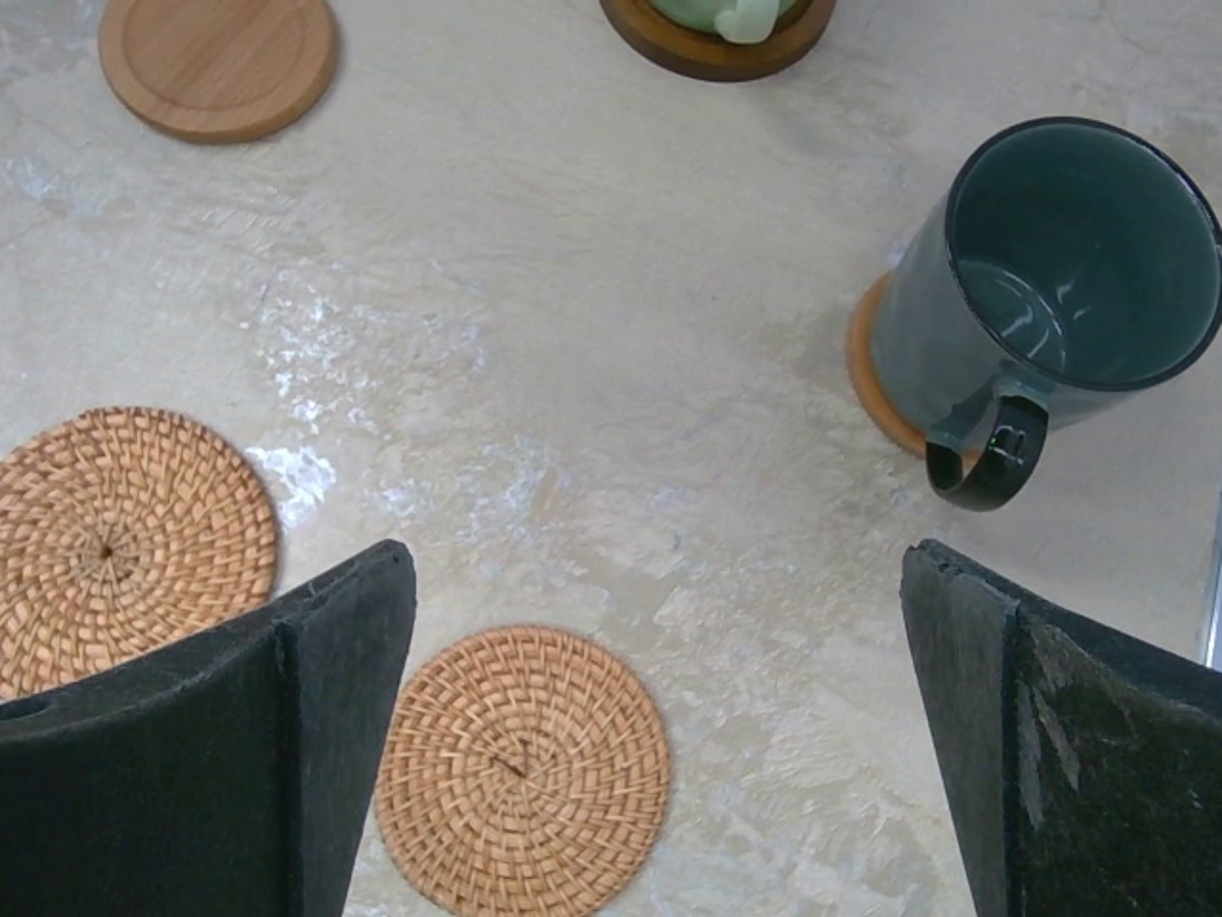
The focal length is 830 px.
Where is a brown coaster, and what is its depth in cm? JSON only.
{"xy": [220, 65], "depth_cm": 32.8}
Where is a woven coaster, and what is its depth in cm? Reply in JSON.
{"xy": [107, 549], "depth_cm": 28.1}
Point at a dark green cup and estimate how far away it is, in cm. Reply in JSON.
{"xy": [1058, 287], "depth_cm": 31.8}
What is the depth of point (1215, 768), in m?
0.07
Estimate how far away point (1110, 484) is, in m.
0.33
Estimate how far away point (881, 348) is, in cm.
30.8
